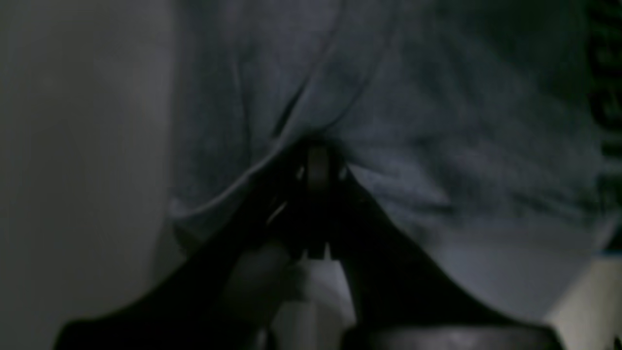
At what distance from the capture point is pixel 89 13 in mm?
95

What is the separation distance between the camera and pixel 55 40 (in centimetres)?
9.3

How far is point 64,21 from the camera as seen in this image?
0.304 ft

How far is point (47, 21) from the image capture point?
0.298 feet

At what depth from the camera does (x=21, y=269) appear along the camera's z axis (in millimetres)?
96

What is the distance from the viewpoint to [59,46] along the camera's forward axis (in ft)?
0.309

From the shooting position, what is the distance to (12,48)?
0.088 meters

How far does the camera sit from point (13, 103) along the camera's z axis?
0.305ft
